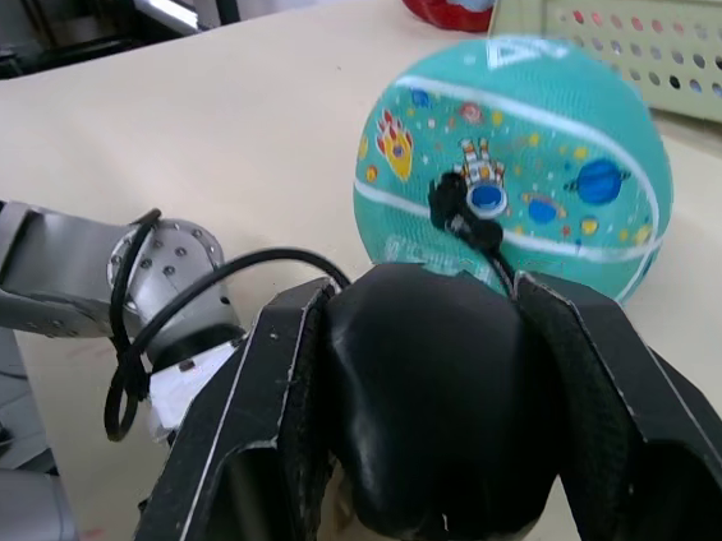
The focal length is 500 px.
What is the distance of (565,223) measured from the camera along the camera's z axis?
0.751 feet

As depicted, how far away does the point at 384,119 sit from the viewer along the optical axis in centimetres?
26.5

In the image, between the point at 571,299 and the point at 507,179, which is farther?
the point at 507,179

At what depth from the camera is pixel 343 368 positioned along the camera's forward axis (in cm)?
7.2

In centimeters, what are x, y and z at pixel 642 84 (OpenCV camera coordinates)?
(27.6, -18.3, 47.4)

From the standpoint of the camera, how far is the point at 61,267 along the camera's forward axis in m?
0.245

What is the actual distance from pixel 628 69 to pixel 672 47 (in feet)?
0.137

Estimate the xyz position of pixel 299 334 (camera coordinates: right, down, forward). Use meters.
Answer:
(-0.009, 0.009, 0.071)

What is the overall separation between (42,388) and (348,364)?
308 mm

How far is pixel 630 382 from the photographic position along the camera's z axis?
6.0cm

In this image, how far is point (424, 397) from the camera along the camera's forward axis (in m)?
0.069

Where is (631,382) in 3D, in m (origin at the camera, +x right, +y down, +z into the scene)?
(0.033, 0.014, 0.060)

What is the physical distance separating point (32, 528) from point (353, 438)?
45.5cm

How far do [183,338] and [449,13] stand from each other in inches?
24.42

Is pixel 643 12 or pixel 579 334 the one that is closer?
pixel 579 334

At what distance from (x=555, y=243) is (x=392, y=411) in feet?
0.619

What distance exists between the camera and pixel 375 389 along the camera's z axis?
2.73 inches

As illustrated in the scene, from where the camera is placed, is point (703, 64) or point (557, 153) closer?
point (557, 153)

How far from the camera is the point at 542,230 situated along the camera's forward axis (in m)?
0.233

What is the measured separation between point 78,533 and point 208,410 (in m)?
0.242

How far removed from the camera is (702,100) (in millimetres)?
450

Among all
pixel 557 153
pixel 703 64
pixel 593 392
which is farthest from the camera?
pixel 703 64

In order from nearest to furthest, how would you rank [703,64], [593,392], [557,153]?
1. [593,392]
2. [557,153]
3. [703,64]
